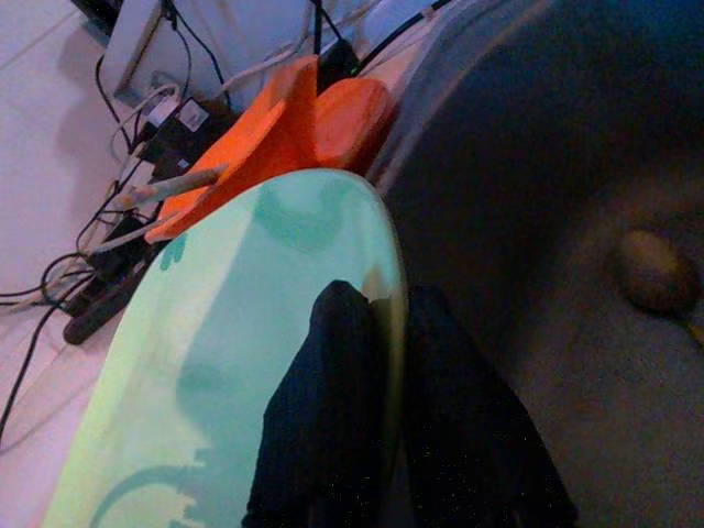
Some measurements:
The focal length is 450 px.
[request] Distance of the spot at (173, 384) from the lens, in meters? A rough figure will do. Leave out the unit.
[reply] 0.21
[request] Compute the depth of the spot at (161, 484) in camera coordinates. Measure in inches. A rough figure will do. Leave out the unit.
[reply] 7
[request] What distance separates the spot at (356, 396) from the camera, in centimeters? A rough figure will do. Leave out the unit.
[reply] 7
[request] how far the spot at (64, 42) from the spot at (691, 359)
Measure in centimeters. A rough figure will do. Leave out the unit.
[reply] 96
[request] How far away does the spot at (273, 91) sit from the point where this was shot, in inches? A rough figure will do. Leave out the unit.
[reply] 16
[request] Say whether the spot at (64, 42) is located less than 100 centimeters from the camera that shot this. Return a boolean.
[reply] True
